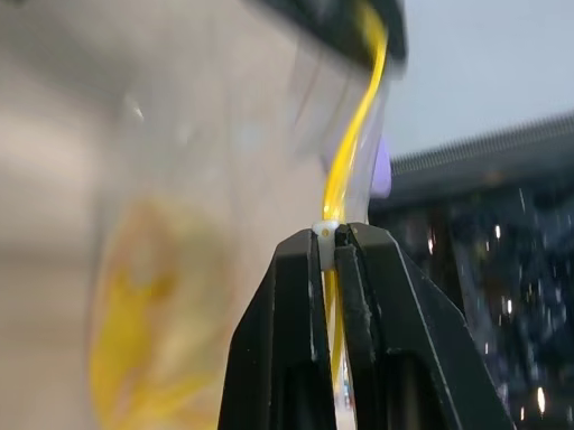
From the camera's viewpoint, the farther of the spot at pixel (417, 364) and the spot at pixel (9, 342) is the spot at pixel (9, 342).
The segment joining the spot at pixel (9, 342) and the spot at pixel (357, 394) has a length of one hundred fifty-eight millimetres.
The camera sees the spot at pixel (357, 394) at a depth of sixty-five millimetres.
The picture puts the spot at pixel (506, 140) at a depth of six hundred fifty-one millimetres.
From the viewpoint of this photo, the spot at pixel (118, 66) is two hundred thirty-seven millimetres away.
